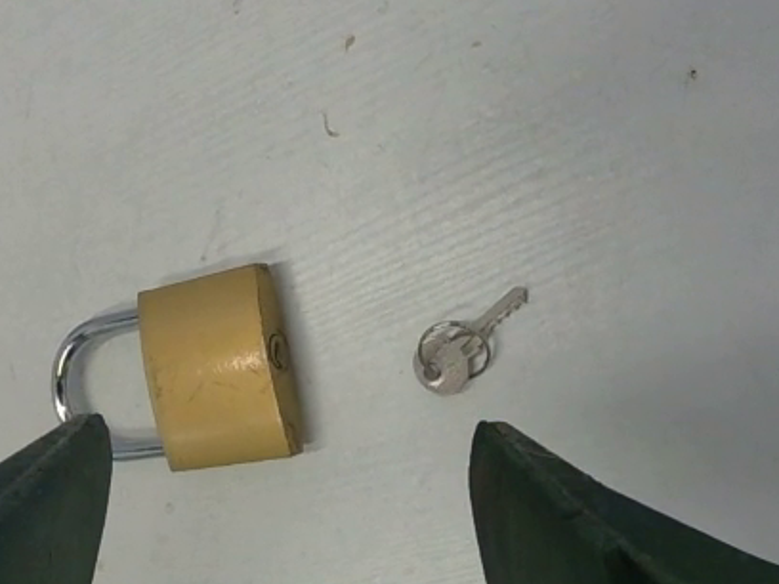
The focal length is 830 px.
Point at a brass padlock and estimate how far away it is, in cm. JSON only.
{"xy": [216, 357], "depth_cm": 28.1}
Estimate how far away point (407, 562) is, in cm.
27.9
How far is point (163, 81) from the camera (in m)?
0.305
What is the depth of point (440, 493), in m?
0.273
